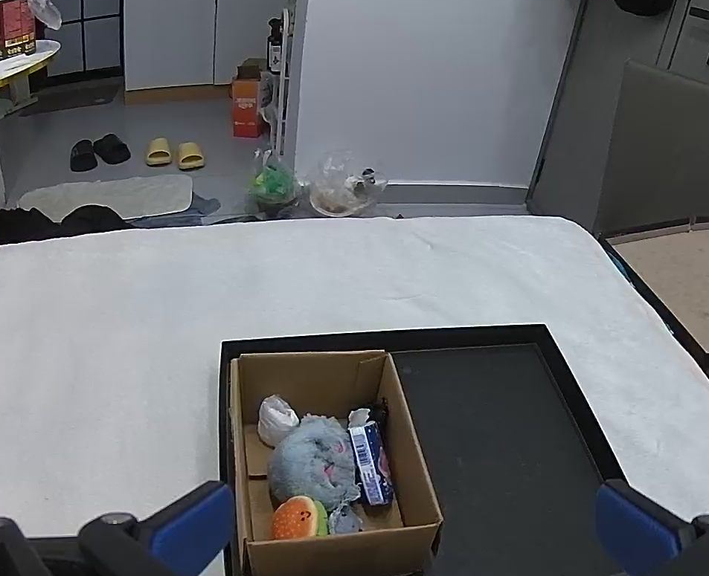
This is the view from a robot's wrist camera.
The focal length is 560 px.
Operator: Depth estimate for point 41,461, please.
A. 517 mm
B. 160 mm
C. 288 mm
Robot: A. 517 mm
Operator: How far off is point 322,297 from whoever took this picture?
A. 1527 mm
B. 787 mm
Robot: B. 787 mm
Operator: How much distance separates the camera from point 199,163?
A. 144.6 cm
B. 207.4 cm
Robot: B. 207.4 cm
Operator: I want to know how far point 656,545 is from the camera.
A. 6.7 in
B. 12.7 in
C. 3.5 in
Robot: C. 3.5 in
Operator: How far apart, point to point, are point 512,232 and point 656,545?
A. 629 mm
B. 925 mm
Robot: B. 925 mm
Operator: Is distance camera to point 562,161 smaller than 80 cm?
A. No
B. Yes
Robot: A. No
